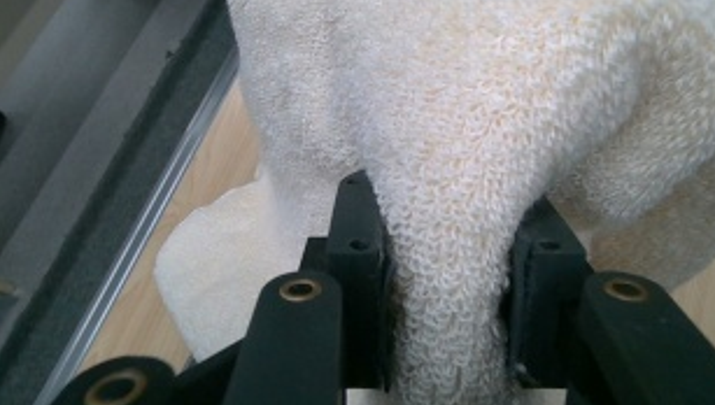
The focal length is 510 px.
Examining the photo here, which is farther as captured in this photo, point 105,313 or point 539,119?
point 105,313

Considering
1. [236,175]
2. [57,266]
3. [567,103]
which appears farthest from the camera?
[57,266]

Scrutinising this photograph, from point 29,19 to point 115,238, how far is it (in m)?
0.59

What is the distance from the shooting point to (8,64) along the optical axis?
1.25 m

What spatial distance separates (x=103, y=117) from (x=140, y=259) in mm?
1153

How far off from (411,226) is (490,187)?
0.01 meters

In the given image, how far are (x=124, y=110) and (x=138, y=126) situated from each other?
3.04 inches

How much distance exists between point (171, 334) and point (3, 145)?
1.48 metres

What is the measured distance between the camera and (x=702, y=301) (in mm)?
390

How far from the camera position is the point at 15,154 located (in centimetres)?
160.5

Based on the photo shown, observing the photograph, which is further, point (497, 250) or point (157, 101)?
point (157, 101)

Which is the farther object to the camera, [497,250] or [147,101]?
[147,101]

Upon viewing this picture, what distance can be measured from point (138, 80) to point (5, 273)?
0.66 metres

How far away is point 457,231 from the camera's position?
0.243 ft

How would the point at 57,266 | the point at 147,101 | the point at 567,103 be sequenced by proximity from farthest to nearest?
the point at 147,101 > the point at 57,266 > the point at 567,103

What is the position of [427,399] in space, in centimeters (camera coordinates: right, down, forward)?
(1.1, 3.0, 7.8)

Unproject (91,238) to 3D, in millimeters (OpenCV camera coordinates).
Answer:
(-719, 97, 1405)

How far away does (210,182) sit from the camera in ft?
1.93

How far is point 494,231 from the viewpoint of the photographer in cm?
7.4

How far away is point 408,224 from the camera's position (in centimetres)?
7.8

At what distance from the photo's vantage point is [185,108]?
4.893ft

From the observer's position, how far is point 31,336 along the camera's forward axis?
1.34m

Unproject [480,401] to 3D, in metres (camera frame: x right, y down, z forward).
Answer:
(0.019, 0.031, 0.078)
